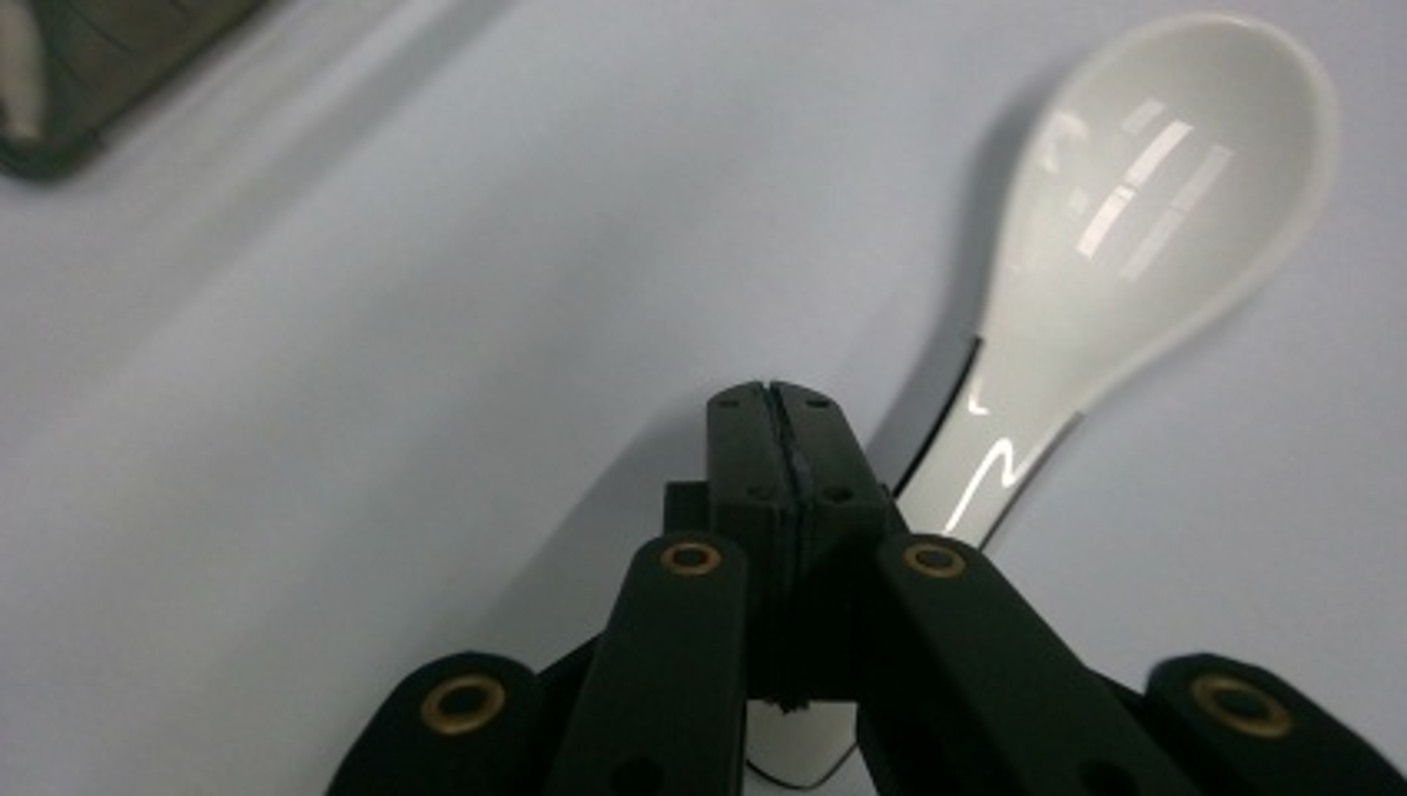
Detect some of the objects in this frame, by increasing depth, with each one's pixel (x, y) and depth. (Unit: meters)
- dark green tray: [94, 61], 0.111 m
- white ceramic spoon: [1179, 164], 0.128 m

